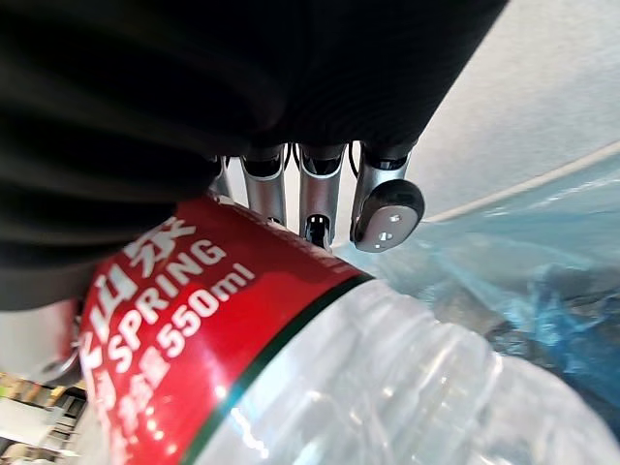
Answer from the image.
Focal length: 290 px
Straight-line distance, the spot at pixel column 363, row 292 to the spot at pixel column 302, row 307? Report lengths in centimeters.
1.5 cm
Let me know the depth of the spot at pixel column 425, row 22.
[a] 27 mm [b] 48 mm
[b]
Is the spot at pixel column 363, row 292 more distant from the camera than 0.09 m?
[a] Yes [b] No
[b]
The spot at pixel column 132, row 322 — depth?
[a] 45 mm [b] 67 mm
[b]
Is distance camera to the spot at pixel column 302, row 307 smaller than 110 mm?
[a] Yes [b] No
[a]
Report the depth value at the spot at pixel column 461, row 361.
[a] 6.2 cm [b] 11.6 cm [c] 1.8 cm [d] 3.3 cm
[a]
